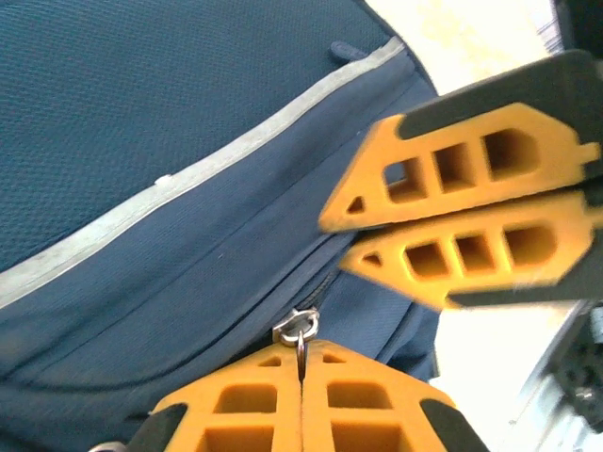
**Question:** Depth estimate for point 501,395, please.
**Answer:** The depth is 29.4 centimeters.

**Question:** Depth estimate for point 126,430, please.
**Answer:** The depth is 8.9 centimeters.

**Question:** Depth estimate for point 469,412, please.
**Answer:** The depth is 27.3 centimeters.

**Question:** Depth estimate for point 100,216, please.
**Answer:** The depth is 10.1 centimeters.

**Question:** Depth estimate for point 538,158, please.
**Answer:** The depth is 6.7 centimeters.

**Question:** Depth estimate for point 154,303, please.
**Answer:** The depth is 9.9 centimeters.

